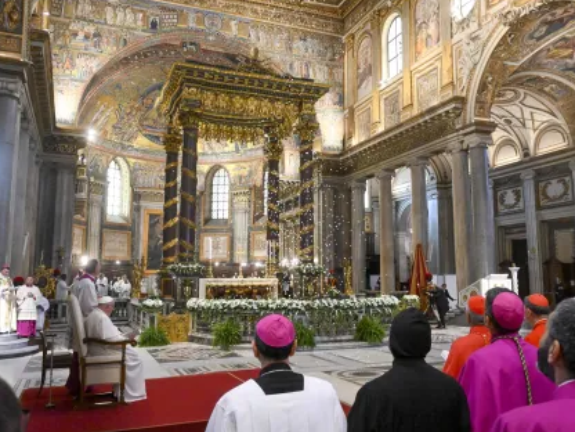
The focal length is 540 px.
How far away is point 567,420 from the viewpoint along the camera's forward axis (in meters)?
1.35

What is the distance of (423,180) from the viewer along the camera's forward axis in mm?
18694

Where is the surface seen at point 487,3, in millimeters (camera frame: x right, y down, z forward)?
(5822, -6186, 15215)

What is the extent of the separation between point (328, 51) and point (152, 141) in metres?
9.97

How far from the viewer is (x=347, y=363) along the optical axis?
944 centimetres

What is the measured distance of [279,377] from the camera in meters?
2.42

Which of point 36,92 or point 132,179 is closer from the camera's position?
point 36,92

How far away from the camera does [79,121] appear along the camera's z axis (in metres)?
21.4

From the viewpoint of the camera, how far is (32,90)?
1454 cm

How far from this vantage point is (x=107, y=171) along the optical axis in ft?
86.0

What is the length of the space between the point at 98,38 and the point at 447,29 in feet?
41.1

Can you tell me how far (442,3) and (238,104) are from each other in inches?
295

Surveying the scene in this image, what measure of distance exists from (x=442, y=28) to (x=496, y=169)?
8.74 m

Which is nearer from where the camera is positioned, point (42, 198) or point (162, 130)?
point (42, 198)

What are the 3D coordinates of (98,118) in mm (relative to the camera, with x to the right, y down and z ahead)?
(-8236, -4286, 24072)

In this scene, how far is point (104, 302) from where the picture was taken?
660 centimetres

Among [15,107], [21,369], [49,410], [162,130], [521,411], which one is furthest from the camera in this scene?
[162,130]

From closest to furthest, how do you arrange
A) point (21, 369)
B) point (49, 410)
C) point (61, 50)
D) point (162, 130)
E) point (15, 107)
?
1. point (49, 410)
2. point (21, 369)
3. point (15, 107)
4. point (61, 50)
5. point (162, 130)

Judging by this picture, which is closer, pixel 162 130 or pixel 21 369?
pixel 21 369

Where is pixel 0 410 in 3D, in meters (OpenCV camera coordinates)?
(-0.54, 0.36, 1.06)

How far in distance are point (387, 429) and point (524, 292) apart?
872 inches

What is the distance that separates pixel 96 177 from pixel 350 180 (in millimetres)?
11798

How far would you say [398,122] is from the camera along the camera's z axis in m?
19.2
